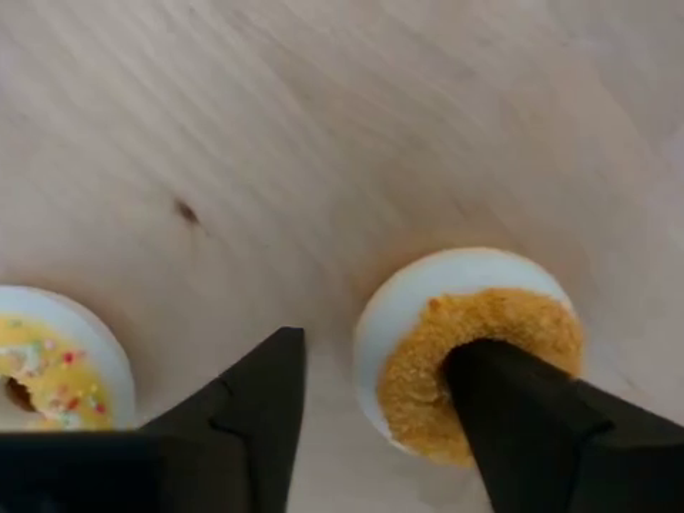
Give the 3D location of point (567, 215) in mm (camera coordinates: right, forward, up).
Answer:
(51, 104, 9)

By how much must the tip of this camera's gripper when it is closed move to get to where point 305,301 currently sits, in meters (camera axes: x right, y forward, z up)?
(-0.017, 0.002, 0.009)

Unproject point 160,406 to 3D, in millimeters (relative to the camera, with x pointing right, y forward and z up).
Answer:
(-47, 118, -39)

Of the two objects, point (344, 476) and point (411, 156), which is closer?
point (411, 156)

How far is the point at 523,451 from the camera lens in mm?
73

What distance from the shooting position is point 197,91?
0.098 m

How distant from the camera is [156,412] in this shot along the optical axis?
0.390 feet

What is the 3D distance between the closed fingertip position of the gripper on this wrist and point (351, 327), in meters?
0.007

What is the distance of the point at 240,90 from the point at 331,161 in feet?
0.080

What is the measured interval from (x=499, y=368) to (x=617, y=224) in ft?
0.164

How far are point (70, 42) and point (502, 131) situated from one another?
0.305ft

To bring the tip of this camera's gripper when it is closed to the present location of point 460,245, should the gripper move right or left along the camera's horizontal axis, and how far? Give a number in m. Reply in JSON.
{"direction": "right", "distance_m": 0.019}

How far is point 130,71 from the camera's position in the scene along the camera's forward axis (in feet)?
0.316

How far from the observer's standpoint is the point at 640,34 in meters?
0.094

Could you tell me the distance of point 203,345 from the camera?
115mm

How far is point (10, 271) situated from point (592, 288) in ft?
0.458

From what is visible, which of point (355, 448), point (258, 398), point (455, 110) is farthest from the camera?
point (355, 448)

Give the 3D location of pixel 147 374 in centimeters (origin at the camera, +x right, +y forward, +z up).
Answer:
(-5.0, 11.7, -3.0)

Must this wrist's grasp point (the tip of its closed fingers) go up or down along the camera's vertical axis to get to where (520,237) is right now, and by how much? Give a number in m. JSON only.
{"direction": "up", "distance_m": 0.024}

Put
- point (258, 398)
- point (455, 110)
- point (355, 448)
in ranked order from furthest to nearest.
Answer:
point (355, 448) > point (455, 110) > point (258, 398)

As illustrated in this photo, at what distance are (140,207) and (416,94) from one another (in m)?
0.067

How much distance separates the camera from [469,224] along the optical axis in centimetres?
10.5

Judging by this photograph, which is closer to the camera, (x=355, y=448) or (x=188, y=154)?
(x=188, y=154)

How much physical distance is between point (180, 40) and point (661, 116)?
0.336 ft

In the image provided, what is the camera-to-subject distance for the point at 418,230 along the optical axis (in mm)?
106

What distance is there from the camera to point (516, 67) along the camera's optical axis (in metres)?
0.096

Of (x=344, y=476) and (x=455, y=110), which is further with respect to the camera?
(x=344, y=476)
